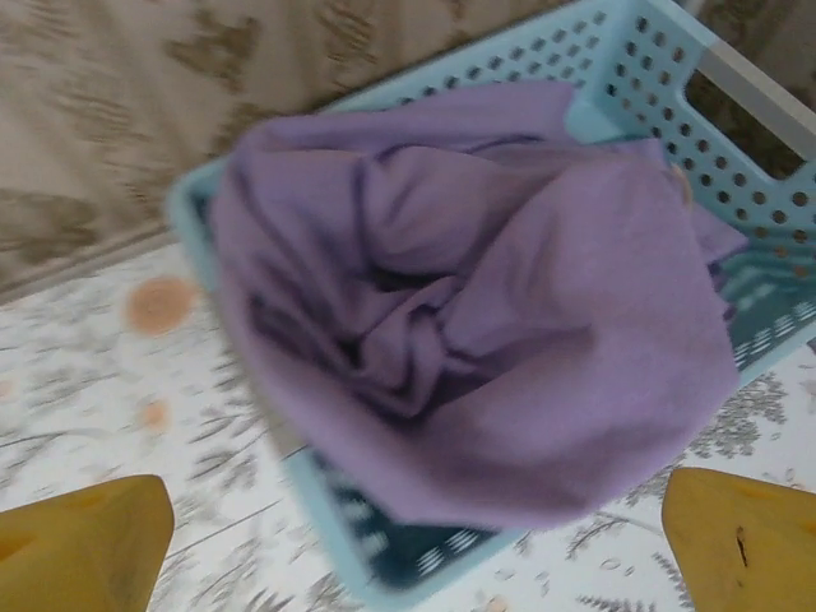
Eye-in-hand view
Would the t-shirt at pixel (510, 293) remain out ahead of the end effector after it moves 17 centimetres forward? -> no
How far sideways must you move the gripper to be aligned with the t-shirt at pixel (510, 293)? -> right 3.9 centimetres
